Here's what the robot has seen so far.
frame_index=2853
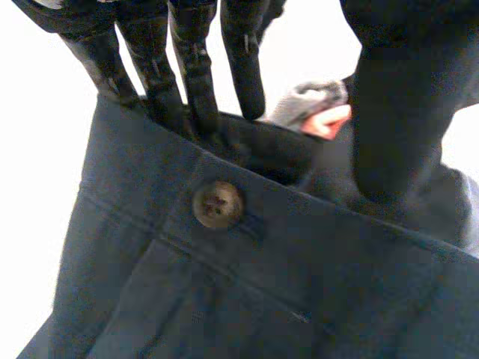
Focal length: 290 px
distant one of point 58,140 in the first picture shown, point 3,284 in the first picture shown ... Point 58,140 in the first picture shown
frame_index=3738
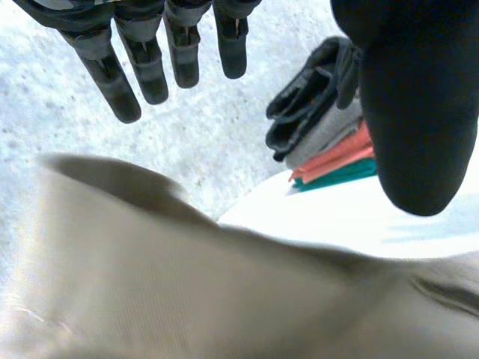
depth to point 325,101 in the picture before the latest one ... 463 mm
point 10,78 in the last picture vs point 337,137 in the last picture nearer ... Point 337,137 in the last picture
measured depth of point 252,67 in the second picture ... 972 mm
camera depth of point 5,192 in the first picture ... 517 mm
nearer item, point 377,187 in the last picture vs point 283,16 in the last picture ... Point 377,187 in the last picture
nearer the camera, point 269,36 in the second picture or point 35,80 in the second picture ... Point 35,80 in the second picture
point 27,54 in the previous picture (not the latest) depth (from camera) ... 593 mm
